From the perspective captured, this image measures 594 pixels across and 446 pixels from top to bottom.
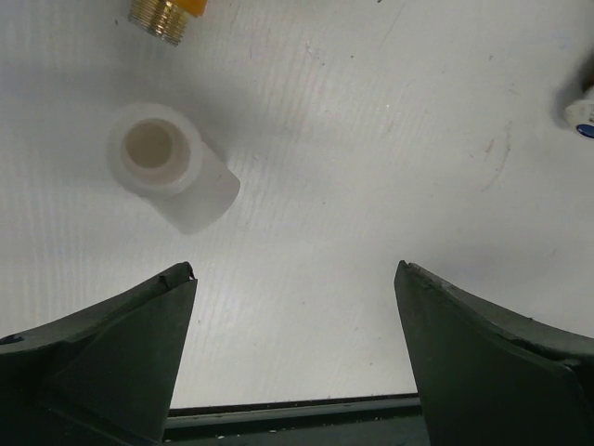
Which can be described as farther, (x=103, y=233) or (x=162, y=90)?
(x=103, y=233)

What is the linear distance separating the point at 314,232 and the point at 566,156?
0.194 m

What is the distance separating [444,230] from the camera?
0.257 metres

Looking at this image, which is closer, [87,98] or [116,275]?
[87,98]

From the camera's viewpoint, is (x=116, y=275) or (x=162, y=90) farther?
(x=116, y=275)

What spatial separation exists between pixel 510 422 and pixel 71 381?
8.5 cm

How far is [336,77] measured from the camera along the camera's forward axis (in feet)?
0.600

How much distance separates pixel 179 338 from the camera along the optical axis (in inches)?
5.10

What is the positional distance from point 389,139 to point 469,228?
10.4 centimetres

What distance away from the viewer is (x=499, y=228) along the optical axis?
0.899ft

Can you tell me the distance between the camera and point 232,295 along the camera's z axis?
9.03 inches

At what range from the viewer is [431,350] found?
11.0cm

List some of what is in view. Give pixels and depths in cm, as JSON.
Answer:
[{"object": "short white cylindrical pipe fitting", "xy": [167, 163], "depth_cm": 17.8}, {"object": "orange faucet", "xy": [167, 14], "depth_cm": 13.3}]

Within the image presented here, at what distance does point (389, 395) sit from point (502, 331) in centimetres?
29.7

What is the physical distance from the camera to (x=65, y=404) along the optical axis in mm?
67

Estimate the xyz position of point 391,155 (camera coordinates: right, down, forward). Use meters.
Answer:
(0.054, -0.043, 0.215)

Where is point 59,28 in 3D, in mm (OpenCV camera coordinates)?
(-94, -78, 141)

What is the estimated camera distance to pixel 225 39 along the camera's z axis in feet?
0.524
